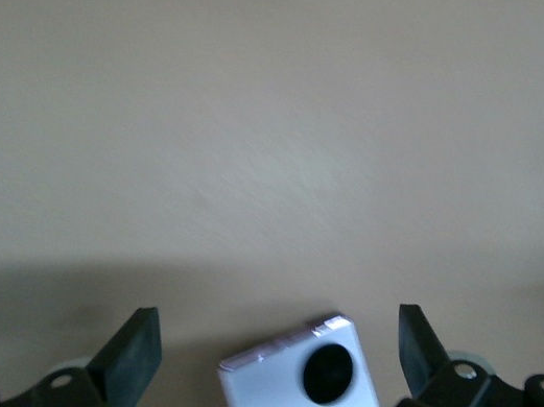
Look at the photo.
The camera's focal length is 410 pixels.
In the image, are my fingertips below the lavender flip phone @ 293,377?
no
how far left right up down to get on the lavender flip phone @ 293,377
right by 0.3 cm; down by 6.0 cm
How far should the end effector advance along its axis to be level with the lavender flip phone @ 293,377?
4.9 cm
